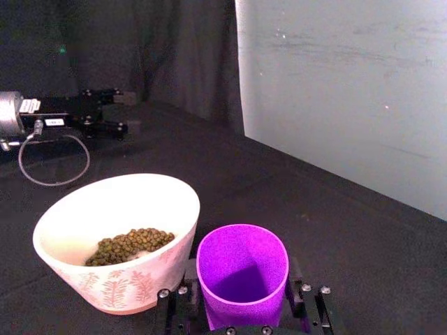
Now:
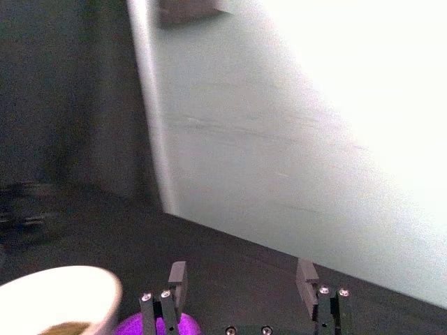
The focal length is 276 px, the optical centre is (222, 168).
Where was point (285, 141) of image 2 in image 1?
[401, 64]
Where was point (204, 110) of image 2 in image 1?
[299, 24]
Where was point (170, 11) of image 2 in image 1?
out of view
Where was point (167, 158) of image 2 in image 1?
[249, 81]
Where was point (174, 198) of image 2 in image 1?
[253, 126]
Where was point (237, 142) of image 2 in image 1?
[335, 65]
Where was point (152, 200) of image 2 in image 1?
[231, 126]
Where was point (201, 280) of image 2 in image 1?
[283, 210]
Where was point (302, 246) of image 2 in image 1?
[395, 193]
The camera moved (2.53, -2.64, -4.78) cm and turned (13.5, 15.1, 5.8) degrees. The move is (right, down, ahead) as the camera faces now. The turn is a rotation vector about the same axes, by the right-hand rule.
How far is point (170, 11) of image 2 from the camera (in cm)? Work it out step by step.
In image 1: out of view, so can't triangulate
Depth by eye ~ 81.2 cm
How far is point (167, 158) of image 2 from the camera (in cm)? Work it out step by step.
In image 1: (249, 81)
Lens distortion: small
Without the rotation = (249, 81) rotated by (-13.5, -15.1, -5.8) degrees = (171, 150)
Disparity in y = 150 - 158 = -8 px, too small to triangulate
Depth by eye ~ 102.0 cm
